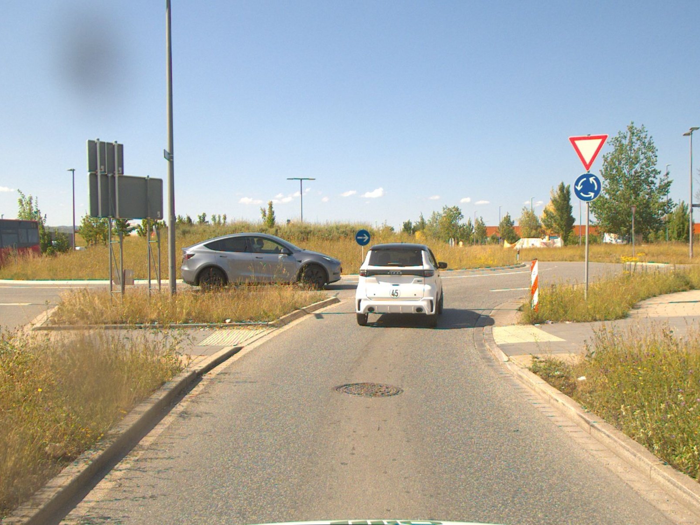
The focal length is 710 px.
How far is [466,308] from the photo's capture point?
50.9 ft

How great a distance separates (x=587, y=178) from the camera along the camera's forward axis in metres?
15.3

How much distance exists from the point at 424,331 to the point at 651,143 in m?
55.9

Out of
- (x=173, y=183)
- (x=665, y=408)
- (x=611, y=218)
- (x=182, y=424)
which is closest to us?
(x=665, y=408)

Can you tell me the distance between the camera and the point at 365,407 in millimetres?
6778

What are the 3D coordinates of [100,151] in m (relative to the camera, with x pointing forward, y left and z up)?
(14.88, 5.27, 2.24)

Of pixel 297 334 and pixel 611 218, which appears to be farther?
pixel 611 218

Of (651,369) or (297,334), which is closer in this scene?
(651,369)

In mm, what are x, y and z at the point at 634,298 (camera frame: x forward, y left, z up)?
(15014, -6035, -727)

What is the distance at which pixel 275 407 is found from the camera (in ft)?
22.1

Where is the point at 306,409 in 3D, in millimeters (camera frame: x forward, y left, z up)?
(6659, 405, -1318)

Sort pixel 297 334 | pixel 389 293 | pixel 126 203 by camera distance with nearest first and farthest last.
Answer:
pixel 297 334 < pixel 389 293 < pixel 126 203

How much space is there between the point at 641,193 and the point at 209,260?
49.7m

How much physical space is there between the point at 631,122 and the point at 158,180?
5458 centimetres

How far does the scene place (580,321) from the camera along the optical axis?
1284 cm

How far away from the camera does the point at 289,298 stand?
15.4 meters

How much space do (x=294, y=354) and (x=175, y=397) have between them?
3173 millimetres

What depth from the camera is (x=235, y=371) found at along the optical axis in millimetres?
8576

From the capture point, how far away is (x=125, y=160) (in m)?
15.4

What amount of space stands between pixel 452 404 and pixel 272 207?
28850 mm

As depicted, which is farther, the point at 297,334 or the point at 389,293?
the point at 389,293

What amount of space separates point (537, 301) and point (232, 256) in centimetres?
957

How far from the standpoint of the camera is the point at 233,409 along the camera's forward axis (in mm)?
6734
